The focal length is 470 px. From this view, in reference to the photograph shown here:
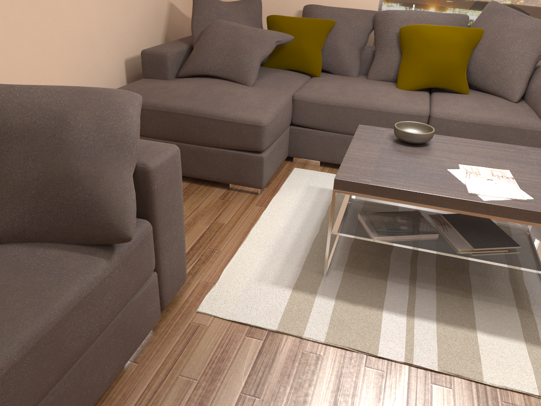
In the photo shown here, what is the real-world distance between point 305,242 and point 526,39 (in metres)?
2.29

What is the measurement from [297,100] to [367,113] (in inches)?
20.7

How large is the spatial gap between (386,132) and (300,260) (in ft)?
3.03

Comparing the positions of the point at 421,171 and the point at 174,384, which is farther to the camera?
the point at 421,171

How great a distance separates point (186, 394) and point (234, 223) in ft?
4.15

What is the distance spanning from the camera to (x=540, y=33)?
338 centimetres

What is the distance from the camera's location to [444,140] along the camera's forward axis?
106 inches

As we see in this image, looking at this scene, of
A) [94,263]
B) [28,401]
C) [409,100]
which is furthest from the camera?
[409,100]

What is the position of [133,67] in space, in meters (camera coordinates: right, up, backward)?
(-1.18, 1.17, -4.03)

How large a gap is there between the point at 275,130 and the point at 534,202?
5.47 feet

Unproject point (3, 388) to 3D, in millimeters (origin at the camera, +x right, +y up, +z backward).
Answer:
(-669, -465, -1173)

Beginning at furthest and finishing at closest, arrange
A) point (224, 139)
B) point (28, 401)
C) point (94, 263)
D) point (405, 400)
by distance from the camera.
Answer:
point (224, 139)
point (405, 400)
point (94, 263)
point (28, 401)

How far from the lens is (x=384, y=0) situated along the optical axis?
438 centimetres

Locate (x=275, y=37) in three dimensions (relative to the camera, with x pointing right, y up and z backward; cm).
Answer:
(4, 130, -370)

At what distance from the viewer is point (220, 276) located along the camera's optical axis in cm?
239

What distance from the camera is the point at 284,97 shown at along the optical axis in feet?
11.1

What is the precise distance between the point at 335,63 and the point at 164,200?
2737 millimetres

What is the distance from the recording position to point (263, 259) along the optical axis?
2.53 metres

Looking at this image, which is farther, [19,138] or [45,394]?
[19,138]

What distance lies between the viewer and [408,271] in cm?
249

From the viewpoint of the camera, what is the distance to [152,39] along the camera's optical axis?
4246 millimetres

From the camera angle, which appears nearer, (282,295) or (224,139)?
(282,295)

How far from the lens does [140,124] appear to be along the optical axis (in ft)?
10.6
